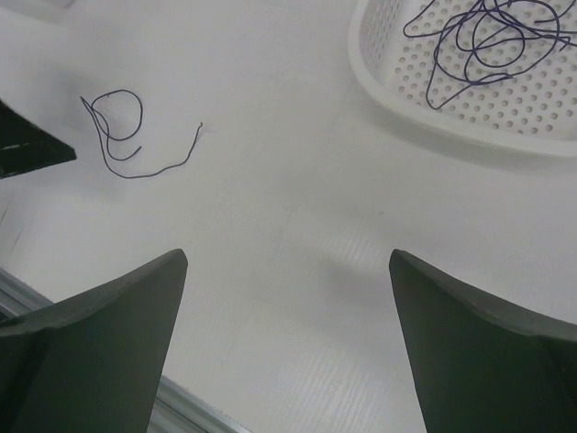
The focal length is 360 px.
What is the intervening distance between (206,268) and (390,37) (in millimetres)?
314

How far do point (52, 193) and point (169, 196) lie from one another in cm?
18.0

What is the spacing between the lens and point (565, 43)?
0.328 meters

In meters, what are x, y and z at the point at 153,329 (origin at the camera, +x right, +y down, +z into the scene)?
(-0.044, 0.037, 0.116)

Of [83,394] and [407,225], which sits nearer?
[83,394]

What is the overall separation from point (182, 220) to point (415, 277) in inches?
13.29

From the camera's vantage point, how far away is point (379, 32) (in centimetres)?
34.4

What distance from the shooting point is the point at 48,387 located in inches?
2.62

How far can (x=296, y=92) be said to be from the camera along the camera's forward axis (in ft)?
1.317

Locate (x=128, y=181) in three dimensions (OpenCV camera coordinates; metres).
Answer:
(-0.198, -0.044, 0.443)

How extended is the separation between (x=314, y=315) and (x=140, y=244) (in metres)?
0.223

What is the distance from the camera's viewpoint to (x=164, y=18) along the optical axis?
46.7 cm

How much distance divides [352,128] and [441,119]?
0.119 metres

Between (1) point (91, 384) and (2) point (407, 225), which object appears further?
(2) point (407, 225)

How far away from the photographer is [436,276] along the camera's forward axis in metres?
0.112

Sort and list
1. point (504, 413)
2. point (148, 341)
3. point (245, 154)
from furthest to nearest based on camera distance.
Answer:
point (245, 154) → point (148, 341) → point (504, 413)

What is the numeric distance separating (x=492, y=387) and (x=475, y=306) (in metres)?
0.019

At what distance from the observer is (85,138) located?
1.547 feet

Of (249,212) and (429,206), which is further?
(249,212)

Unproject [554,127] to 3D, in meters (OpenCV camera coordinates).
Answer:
(0.243, -0.082, 0.325)

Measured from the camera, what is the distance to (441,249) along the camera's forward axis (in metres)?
0.338

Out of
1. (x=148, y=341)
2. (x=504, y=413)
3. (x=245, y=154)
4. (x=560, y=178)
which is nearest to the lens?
(x=504, y=413)

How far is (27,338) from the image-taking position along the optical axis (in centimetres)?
6.3
